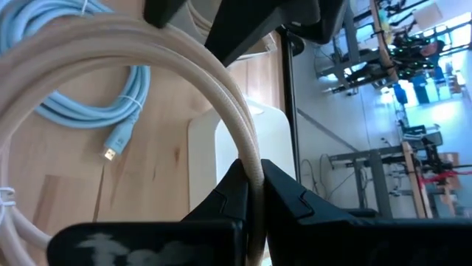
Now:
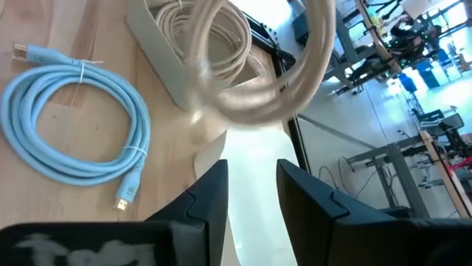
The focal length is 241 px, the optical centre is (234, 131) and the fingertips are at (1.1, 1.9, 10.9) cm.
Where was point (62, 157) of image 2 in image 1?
[54, 93]
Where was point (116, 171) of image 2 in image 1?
[108, 119]
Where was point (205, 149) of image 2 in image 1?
[201, 117]
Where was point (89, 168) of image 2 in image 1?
[81, 109]
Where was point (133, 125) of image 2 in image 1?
[132, 74]
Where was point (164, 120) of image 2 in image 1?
[164, 77]
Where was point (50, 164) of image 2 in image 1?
[41, 99]
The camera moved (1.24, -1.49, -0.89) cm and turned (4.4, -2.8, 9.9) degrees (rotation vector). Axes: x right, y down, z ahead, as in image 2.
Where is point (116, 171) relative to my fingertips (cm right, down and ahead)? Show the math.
In image 1: (108, 119)
Lens distortion: small
With the camera's turn undone = (108, 119) rotated by (-4.4, 2.8, -9.9) degrees = (124, 158)
Shift in y = 158 − 171 = -13 px
Pixels from centre = 158 − 131 = 27 px
Depth = (focal length × move down − pixels from centre × move ahead) ÷ shift = (241 × (-1.49) − 27 × (-0.89)) ÷ (-13) = (-359.09 − (-24.03)) ÷ (-13) = -335.06 ÷ (-13) = 25.8 cm
Right of the camera ≈ -12.8 cm
Down from the camera ≈ 4.3 cm
From the fingertips = (right, down, depth) − fingertips = (-12.8, 4.3, 25.8) − (1.1, 1.9, 10.9) = (-13.9, 2.4, 14.9) cm
Between the fingers? no
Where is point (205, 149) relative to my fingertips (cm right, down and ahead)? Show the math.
In image 1: (201, 117)
Lens distortion: small
With the camera's turn undone = (201, 117) rotated by (-4.4, 2.8, -9.9) degrees = (213, 140)
Shift in y = 140 − 149 = -9 px, too small to triangulate
Depth by eye ≈ 32.4 cm
Right of the camera = (x − centre x) × depth ÷ focal length = (205 − 234) × 32.4 ÷ 241 = -3.9 cm
Down from the camera = (y − centre y) × depth ÷ focal length = (149 − 131) × 32.4 ÷ 241 = 2.4 cm
From the fingertips = (right, down, depth) − fingertips = (-3.9, 2.4, 32.4) − (1.1, 1.9, 10.9) = (-5.0, 0.5, 21.5) cm
Between the fingers? no
